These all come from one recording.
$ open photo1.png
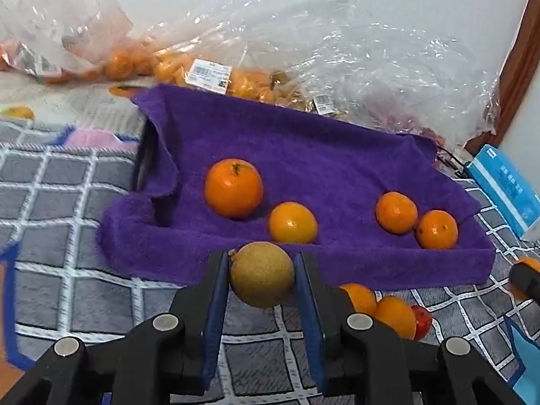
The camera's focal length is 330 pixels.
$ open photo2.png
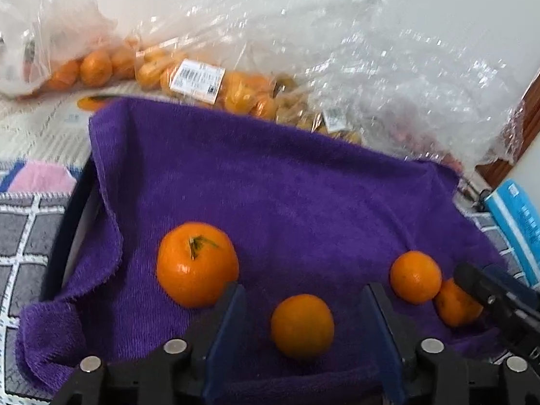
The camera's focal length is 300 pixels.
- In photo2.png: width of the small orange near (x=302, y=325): 1.3 in.
